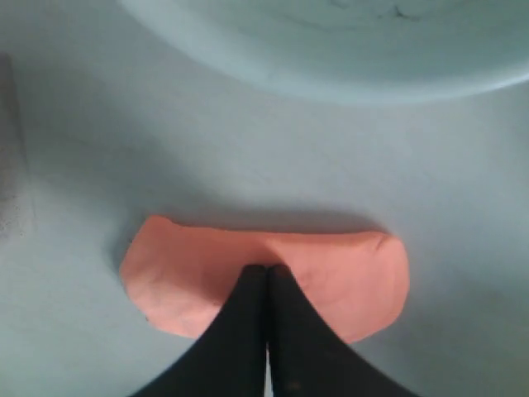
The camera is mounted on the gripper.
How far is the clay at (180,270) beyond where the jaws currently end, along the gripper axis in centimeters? 0.9 cm along the approach axis.
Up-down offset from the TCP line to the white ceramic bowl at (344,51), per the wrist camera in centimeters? It's 7.0 cm up.
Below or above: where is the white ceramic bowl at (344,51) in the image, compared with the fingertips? The white ceramic bowl at (344,51) appears above the fingertips in the image.
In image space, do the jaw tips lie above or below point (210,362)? The jaw tips appear above point (210,362) in the image.
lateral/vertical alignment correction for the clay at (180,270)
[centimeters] Jog 2.7 cm left and 0.3 cm up.
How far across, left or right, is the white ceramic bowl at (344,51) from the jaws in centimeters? 1.3 cm right, roughly.
